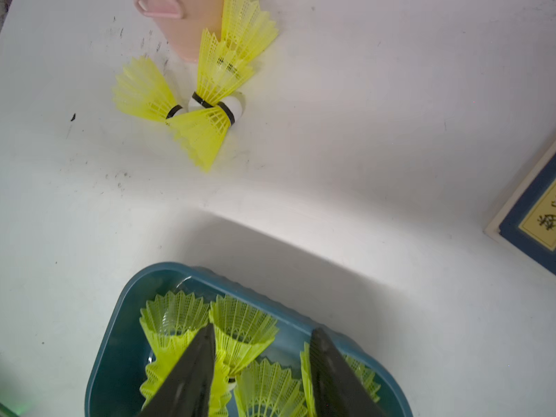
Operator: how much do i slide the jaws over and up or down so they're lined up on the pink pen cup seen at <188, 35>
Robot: Move 7.2 centimetres left and 12.9 centimetres up.
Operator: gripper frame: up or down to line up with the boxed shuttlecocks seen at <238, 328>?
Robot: It's down.
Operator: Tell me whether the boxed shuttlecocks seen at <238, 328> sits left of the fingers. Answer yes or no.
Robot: Yes.
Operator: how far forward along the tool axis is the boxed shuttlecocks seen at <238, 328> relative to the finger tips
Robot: Around 7.9 centimetres to go.
